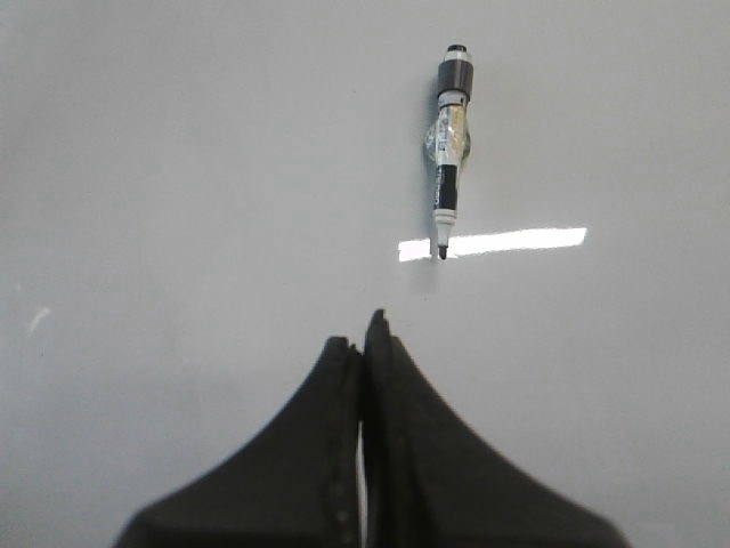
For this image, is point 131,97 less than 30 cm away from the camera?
No.
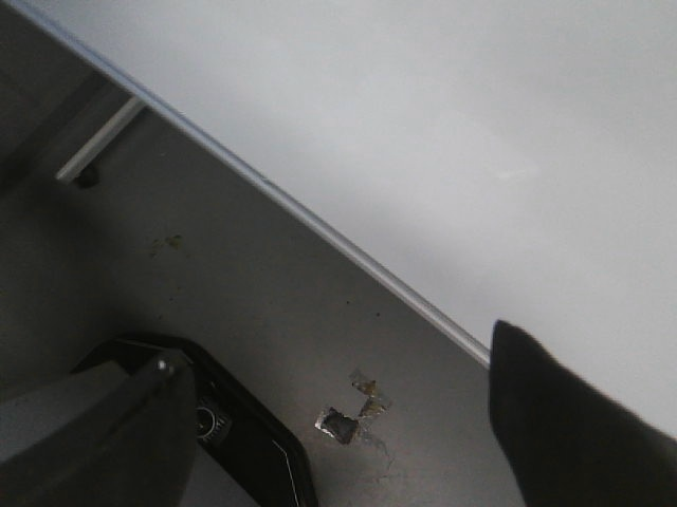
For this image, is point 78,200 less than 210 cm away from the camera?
Yes.
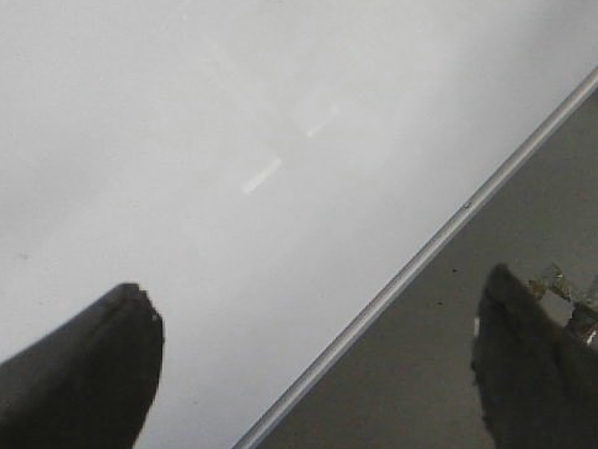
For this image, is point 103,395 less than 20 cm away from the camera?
Yes.
